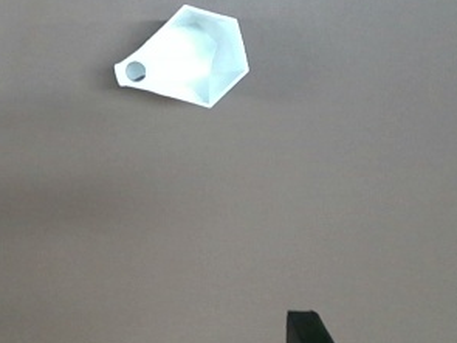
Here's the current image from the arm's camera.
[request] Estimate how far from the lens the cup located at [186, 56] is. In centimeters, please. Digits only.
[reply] 54.6
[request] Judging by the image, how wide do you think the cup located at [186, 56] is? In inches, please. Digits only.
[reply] 3.8
